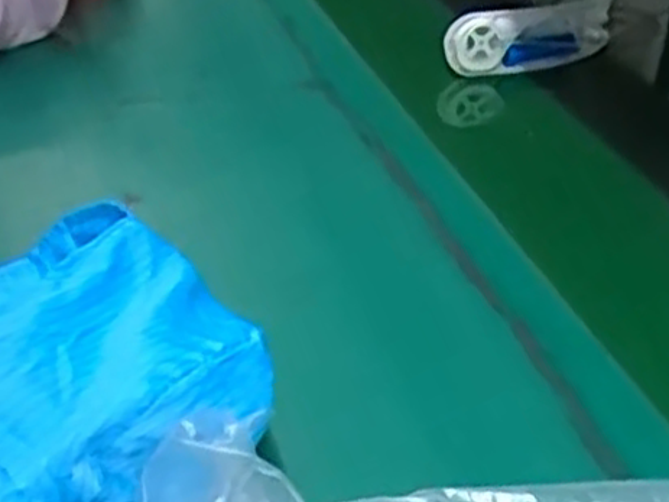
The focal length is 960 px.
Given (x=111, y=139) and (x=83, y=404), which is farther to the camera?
(x=111, y=139)

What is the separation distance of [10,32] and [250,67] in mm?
246

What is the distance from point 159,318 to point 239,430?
0.068 meters

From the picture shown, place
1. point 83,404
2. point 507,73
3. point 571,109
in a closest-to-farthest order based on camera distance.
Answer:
point 83,404, point 507,73, point 571,109

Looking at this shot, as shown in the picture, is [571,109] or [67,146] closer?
[67,146]

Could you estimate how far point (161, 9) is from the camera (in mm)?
897

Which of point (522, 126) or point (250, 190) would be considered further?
point (522, 126)

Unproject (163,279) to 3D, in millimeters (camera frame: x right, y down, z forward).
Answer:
(-82, 14, 456)

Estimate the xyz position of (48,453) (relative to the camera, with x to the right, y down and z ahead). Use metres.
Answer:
(-0.107, 0.076, 0.353)

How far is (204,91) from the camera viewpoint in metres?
0.753

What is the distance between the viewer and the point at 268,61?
76.2 centimetres

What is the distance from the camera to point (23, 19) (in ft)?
2.807

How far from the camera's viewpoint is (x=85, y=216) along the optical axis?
0.530 m

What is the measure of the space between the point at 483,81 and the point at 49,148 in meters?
0.379

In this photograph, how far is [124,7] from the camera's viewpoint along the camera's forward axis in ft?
3.132

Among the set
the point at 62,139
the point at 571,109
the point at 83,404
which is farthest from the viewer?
the point at 571,109

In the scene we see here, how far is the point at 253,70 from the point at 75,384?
426 millimetres

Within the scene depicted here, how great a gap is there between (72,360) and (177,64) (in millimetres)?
422

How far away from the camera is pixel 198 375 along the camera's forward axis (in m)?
0.384

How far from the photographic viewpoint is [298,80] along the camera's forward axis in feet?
2.512

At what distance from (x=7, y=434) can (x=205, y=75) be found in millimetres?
442

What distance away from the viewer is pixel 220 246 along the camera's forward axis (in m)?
0.769

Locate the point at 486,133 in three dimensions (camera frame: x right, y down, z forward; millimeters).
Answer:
(140, -108, 908)
